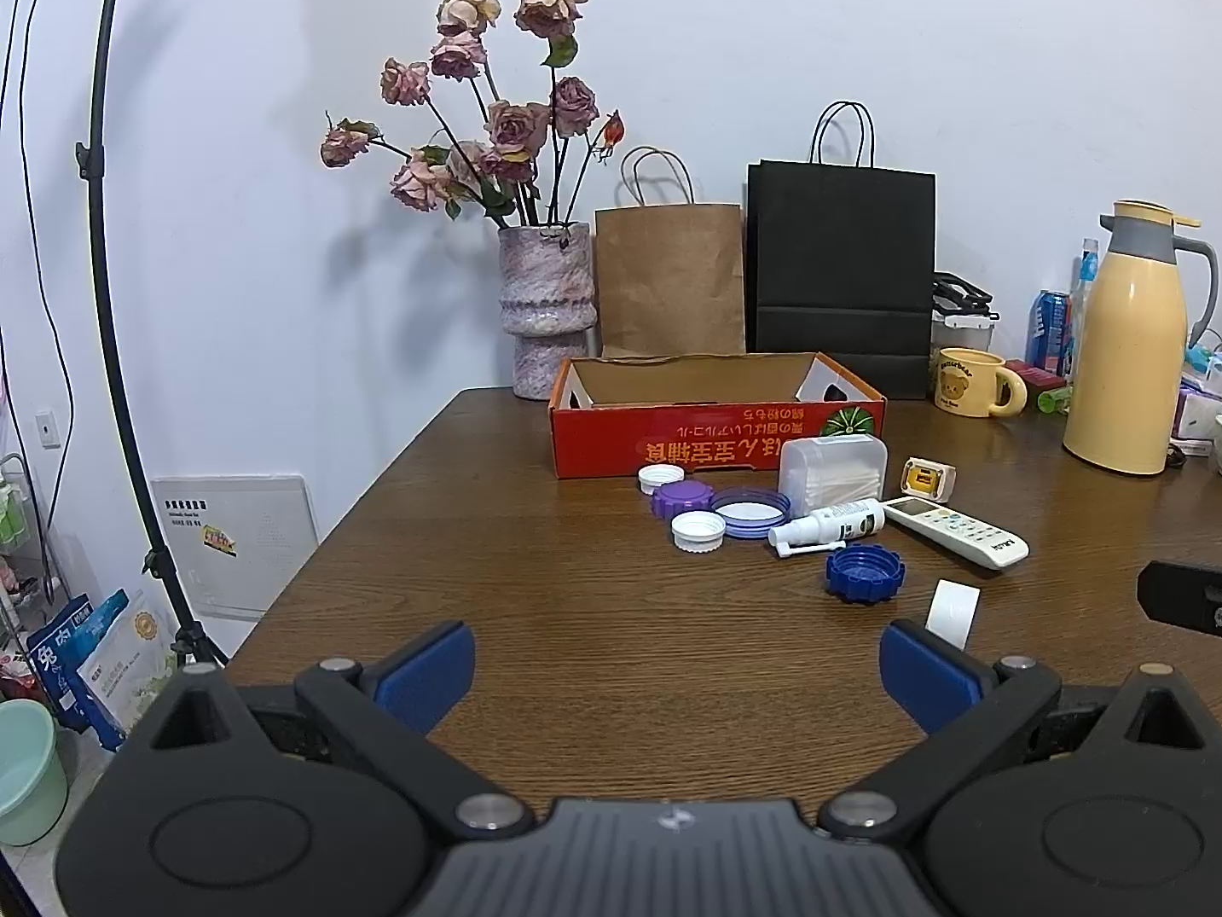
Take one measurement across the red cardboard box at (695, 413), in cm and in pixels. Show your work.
Real span ≈ 32.7 cm
Opposite edges: (550, 419), (884, 407)
Span in the image = √((884 - 550)² + (419 - 407)²) = 334 px
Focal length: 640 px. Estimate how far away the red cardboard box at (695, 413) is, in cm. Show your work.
Distance = focal length × real span / span in the image = 640 × 32.7 / 334 = 62.7 cm
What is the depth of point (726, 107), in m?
0.827
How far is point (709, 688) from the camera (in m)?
0.342
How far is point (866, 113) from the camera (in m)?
0.822
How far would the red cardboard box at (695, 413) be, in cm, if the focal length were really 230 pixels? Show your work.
Distance = focal length × real span / span in the image = 230 × 32.7 / 334 = 22.5 cm
